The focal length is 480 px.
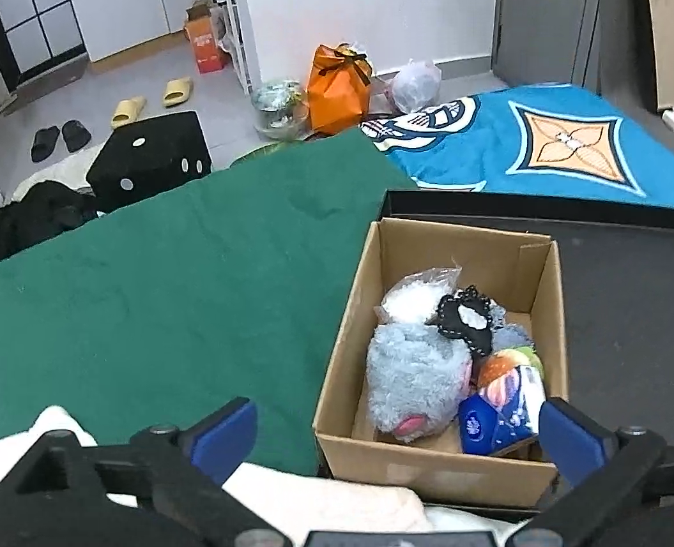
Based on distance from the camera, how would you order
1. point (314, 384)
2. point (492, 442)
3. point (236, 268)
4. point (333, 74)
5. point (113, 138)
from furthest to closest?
point (333, 74)
point (113, 138)
point (236, 268)
point (314, 384)
point (492, 442)

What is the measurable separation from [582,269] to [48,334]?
615 millimetres

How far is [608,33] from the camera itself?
2.212 feet

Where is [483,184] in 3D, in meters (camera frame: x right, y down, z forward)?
(0.180, -0.113, 0.566)

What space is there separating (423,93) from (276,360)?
48.91 inches

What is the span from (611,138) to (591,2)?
0.851 meters

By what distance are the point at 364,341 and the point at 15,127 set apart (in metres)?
2.616

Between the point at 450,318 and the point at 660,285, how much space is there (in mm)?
267

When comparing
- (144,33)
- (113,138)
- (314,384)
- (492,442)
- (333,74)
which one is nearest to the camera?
(492,442)

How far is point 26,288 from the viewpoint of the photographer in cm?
55.1

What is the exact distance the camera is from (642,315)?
40.2cm

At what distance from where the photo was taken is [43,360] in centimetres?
47.2

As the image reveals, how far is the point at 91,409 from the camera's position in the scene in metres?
0.424

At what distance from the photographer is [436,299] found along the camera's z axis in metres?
0.368

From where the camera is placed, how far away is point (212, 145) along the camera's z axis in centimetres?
154.1

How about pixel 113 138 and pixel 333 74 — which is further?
pixel 333 74

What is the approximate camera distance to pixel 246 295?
0.499 metres

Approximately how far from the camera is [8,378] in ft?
1.515

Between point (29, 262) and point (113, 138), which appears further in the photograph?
point (113, 138)

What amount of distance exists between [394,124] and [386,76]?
3.383 feet

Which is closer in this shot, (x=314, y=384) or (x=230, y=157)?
(x=314, y=384)

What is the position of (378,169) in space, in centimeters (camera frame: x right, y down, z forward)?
(5.2, -13.6, 60.7)

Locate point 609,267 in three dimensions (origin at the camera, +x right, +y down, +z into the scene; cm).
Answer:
(28.9, -0.9, 44.8)
